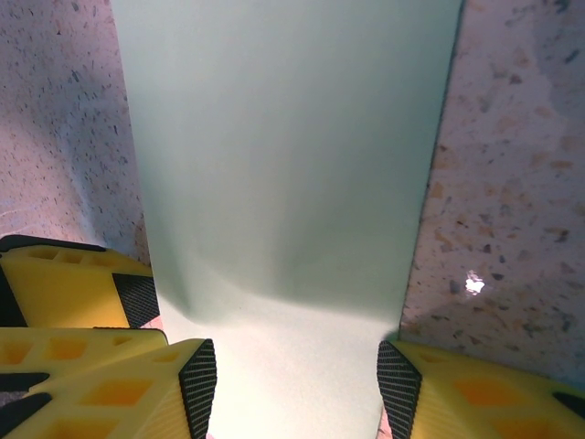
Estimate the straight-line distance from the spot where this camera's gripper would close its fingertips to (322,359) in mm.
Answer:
19

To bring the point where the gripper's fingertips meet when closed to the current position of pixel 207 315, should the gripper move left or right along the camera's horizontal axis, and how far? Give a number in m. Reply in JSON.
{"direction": "left", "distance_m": 0.035}

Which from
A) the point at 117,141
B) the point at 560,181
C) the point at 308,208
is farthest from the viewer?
the point at 117,141

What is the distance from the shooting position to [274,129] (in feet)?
0.290

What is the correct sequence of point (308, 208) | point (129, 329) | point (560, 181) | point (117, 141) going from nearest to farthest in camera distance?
point (560, 181)
point (308, 208)
point (129, 329)
point (117, 141)

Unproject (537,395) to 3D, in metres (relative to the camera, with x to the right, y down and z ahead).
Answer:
(0.042, 0.029, 0.060)

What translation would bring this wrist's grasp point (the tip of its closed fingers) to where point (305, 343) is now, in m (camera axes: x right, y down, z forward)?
(0.002, 0.002, 0.017)

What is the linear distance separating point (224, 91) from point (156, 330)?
7.9cm

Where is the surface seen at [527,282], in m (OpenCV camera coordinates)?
(0.043, 0.011, 0.065)

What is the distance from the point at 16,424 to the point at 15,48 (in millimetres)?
181

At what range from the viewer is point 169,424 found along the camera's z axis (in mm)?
63

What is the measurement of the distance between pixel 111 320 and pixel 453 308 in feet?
0.449

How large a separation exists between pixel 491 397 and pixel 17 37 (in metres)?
0.219

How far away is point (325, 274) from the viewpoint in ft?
0.312

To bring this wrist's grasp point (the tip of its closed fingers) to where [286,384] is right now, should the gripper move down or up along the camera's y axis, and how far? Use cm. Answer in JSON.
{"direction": "down", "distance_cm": 2.0}

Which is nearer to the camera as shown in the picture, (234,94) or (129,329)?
(234,94)

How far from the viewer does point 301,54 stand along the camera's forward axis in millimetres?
77

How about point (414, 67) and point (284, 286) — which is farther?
point (284, 286)

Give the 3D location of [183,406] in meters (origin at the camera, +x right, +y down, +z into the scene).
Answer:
(-0.022, 0.036, 0.069)

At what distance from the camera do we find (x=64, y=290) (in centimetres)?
14.1

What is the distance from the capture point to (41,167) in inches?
8.01

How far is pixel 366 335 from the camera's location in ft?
0.309

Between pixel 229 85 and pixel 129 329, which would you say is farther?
pixel 129 329

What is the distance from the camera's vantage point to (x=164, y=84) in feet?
0.355

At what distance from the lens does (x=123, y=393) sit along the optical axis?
0.227ft

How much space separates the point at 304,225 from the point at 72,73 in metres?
0.119
